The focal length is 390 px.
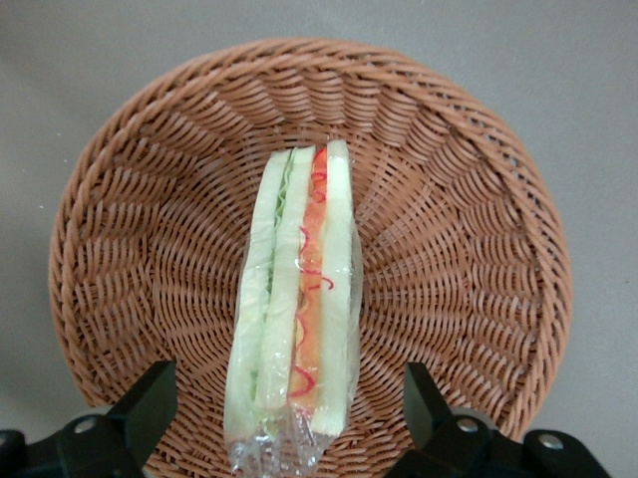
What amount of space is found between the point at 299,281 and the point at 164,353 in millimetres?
155

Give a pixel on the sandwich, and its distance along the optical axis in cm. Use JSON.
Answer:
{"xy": [296, 310], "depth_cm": 16.4}

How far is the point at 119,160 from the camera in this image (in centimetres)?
20.9

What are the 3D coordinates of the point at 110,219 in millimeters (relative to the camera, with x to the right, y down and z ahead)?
(-125, -15, 228)

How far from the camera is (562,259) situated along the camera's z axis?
19.9 cm

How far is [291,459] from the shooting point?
0.477ft

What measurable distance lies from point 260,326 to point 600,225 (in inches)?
9.10

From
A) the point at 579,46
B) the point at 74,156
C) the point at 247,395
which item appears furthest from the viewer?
the point at 74,156

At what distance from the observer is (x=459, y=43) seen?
231 millimetres

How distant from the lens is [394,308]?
254mm

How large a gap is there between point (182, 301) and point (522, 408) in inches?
8.69

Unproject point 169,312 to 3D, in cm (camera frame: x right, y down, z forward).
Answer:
(-10.4, 4.7, 26.5)

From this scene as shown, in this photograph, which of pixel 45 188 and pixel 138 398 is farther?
pixel 45 188

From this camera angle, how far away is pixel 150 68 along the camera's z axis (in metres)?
0.243

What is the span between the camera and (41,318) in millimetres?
289

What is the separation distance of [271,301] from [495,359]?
0.502 feet

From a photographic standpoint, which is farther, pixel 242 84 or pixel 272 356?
pixel 242 84

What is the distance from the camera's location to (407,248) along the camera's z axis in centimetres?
24.6
